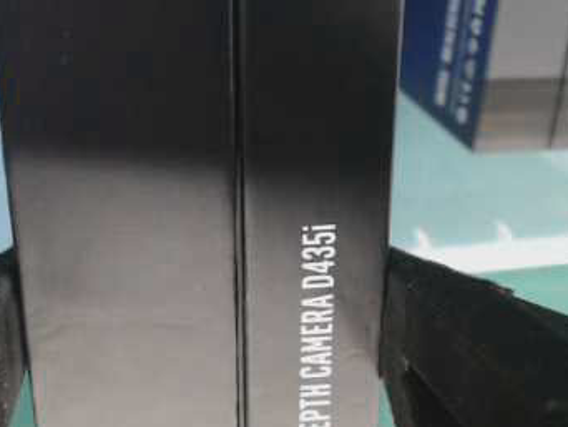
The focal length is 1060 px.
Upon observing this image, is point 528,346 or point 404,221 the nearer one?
point 528,346

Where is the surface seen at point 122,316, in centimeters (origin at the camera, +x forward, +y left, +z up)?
(14.9, 2.3, -1.5)

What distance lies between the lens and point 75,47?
13.2 cm

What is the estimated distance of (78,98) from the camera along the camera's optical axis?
5.33 inches

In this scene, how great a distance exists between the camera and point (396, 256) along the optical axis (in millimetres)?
156

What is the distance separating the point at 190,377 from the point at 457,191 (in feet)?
0.86

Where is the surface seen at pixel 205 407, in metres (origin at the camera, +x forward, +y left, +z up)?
(0.156, 0.012, -0.029)

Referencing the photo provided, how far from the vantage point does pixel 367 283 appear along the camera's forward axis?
0.15 m

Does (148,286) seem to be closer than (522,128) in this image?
Yes

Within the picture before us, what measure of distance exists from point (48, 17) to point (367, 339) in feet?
0.21

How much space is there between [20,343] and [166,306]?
0.02 m

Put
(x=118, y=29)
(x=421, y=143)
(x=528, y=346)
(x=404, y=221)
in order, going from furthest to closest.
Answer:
(x=421, y=143)
(x=404, y=221)
(x=118, y=29)
(x=528, y=346)

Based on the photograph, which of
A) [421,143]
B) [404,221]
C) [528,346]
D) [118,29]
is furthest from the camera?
[421,143]

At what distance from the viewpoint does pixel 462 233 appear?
37.4cm

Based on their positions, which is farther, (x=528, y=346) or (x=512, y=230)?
(x=512, y=230)

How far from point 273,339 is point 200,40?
45 millimetres

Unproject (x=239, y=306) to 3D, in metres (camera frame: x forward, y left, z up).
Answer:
(0.150, 0.006, -0.013)

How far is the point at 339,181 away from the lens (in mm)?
145

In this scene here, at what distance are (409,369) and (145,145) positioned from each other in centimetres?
4.7

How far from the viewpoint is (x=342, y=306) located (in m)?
0.15

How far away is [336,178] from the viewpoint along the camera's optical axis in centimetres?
14.5

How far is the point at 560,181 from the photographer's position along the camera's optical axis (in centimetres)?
41.4
